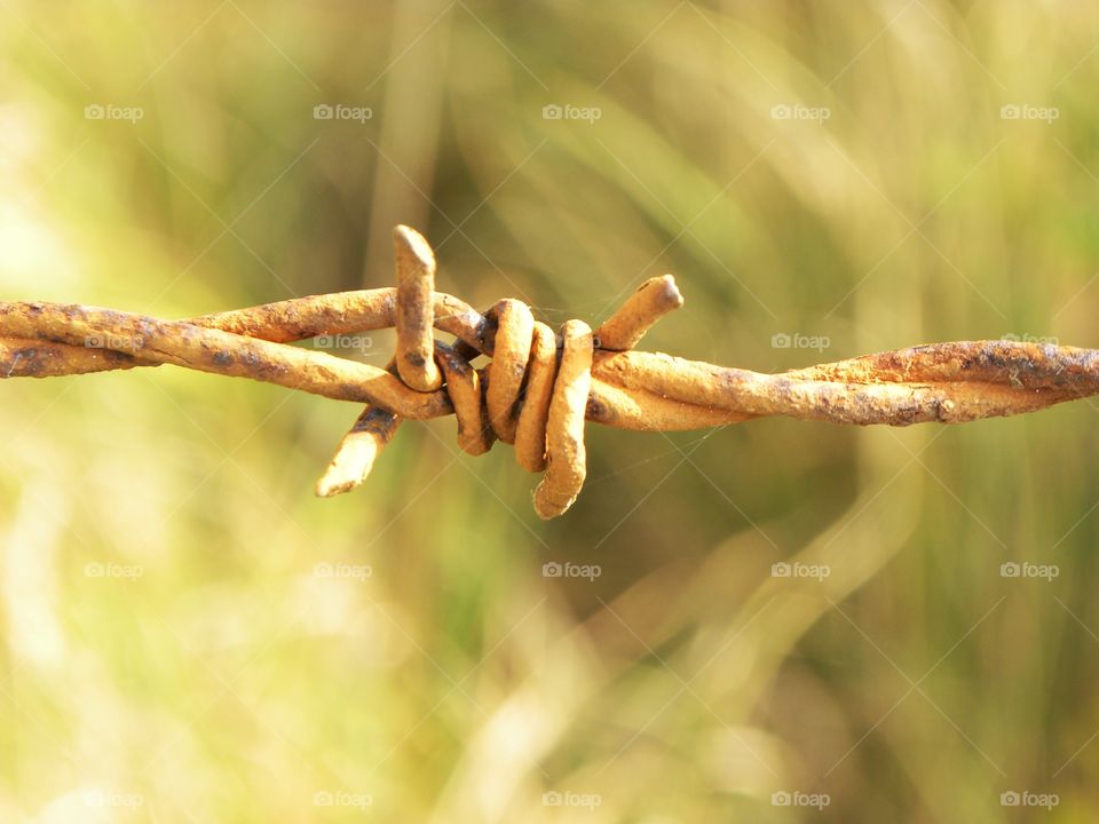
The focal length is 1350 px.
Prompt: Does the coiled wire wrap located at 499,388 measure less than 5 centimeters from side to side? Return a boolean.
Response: true

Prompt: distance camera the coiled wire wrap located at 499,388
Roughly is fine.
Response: That's 9 centimeters.

